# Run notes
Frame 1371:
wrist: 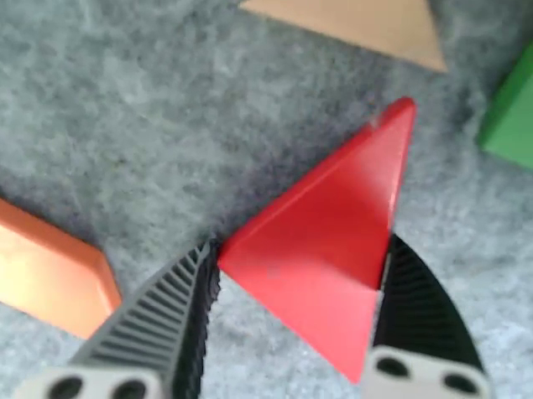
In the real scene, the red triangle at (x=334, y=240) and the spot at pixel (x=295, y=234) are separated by 12 millimetres, point to point.
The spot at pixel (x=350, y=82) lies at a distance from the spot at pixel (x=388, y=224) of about 41 millimetres.
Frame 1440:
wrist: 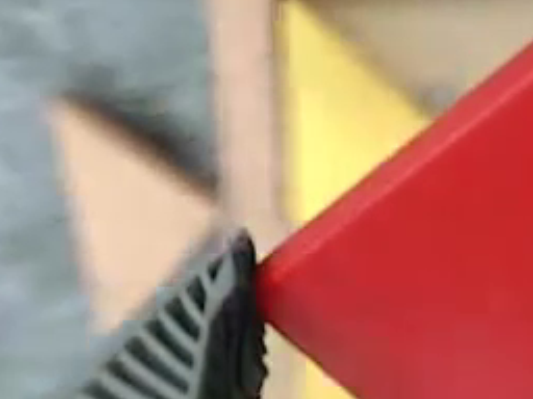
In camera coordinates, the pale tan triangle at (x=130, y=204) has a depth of 164 millimetres.
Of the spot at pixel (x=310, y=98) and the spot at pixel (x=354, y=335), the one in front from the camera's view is the spot at pixel (x=354, y=335).
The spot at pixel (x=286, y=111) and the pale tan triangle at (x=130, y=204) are 31 millimetres apart.
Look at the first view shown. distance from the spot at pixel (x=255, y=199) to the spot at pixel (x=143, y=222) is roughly 35 millimetres
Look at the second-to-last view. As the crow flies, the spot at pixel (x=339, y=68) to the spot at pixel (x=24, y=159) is 90 millimetres.
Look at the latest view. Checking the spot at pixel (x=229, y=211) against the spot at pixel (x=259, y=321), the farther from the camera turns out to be the spot at pixel (x=229, y=211).
